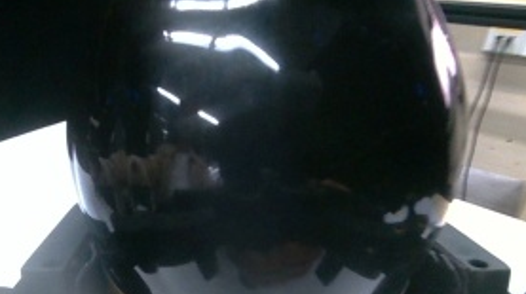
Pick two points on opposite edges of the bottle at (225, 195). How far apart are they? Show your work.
Real size ≈ 5.3 cm
Opposite edges: (80, 195), (450, 195)
Size in pixels = 450 - 80 = 370 px
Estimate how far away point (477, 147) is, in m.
1.247
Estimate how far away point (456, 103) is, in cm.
5.3
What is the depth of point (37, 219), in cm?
32.1
